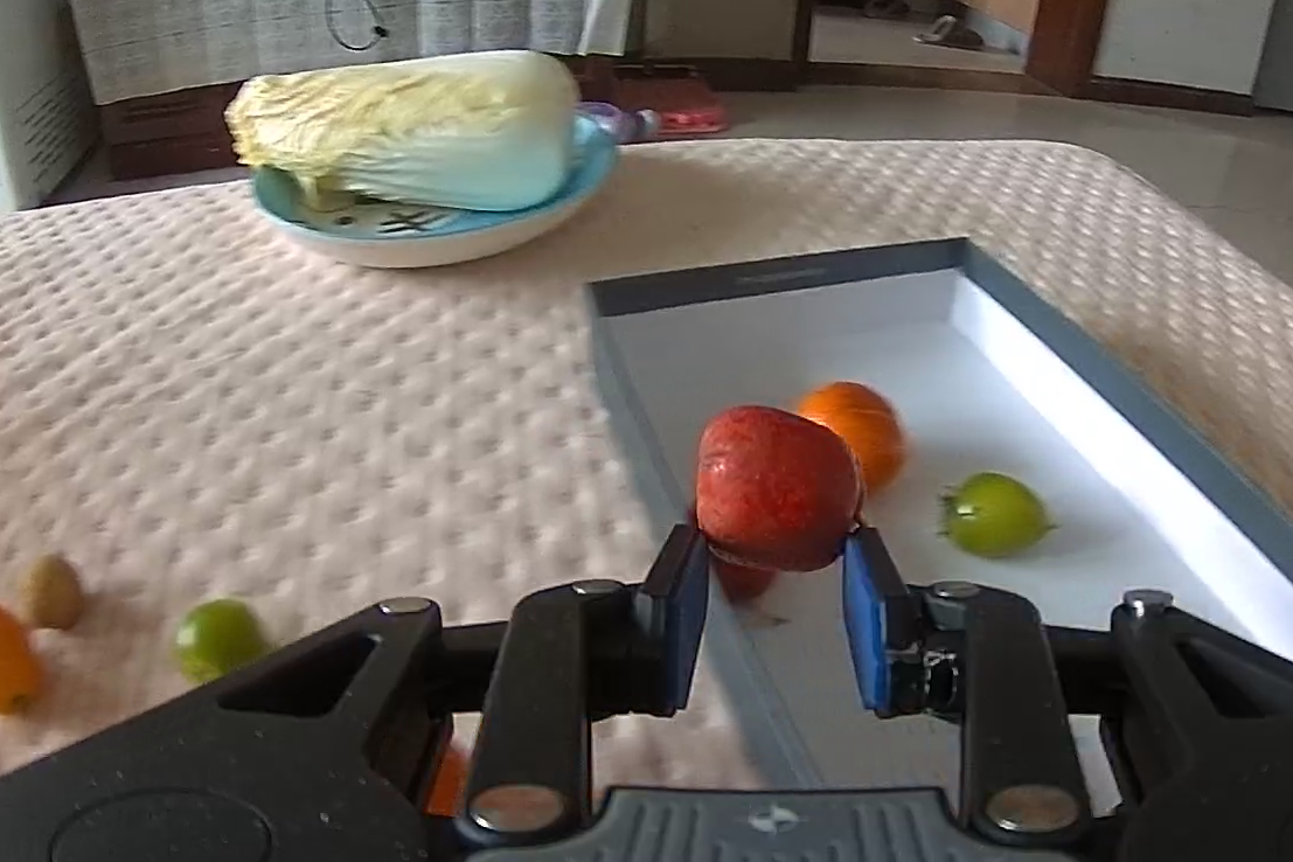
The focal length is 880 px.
Question: In which direction, leftward or rightward from the camera, would a sideways sweep of the red apple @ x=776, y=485 bring it into contact with the green fruit @ x=989, y=516?
Answer: rightward

Question: Subtracting the camera distance of the green fruit @ x=989, y=516 from that of the red apple, is the result positive or negative?
Answer: negative

Question: Would the green fruit @ x=989, y=516 take up less of the picture if it were relocated to the red apple's position?
Answer: no

Question: To swap the places of the green fruit @ x=989, y=516 and the red apple, which way in the image must the red apple move, left or right?
Answer: right

Question: Splitting the image down the middle and listing items per half, on which half's list, left or right, does the quilted table cover @ x=159, y=395 not appear?
Answer: right

